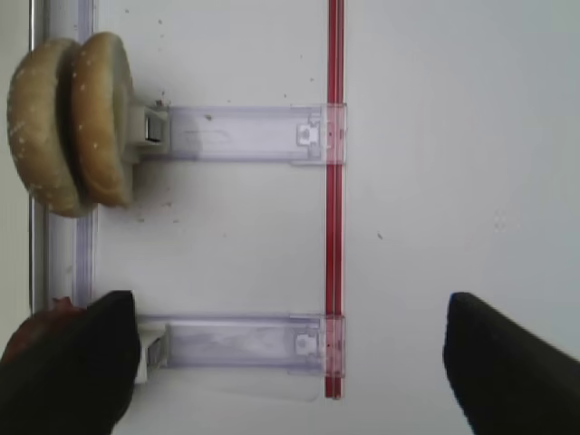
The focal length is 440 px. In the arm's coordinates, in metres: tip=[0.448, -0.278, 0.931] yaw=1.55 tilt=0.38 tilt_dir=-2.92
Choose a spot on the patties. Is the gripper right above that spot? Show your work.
Patties: pixel (35, 327)
Spot straight below the gripper: (314, 252)
Offset right in the image ≈ -0.144 m
Offset up in the image ≈ -0.035 m
Image right, in the arm's axes = (cos(yaw), sin(yaw)) = (cos(1.55), sin(1.55)) = (0.021, 1.000)
Image up, in the arm's axes = (-sin(yaw), cos(yaw)) = (-1.000, 0.021)
Move = offset right × image right + offset up × image up = -0.144 × (0.021, 1.000) + (-0.035) × (-1.000, 0.021) = (0.032, -0.145) m
Target = tip + move = (0.448, -0.278) + (0.032, -0.145) = (0.480, -0.423) m
Length of the move = √(0.032² + (-0.145)²) = 0.148 m
Lined up (within 0.02 m)? 0.148 ≥ 0.02, so no
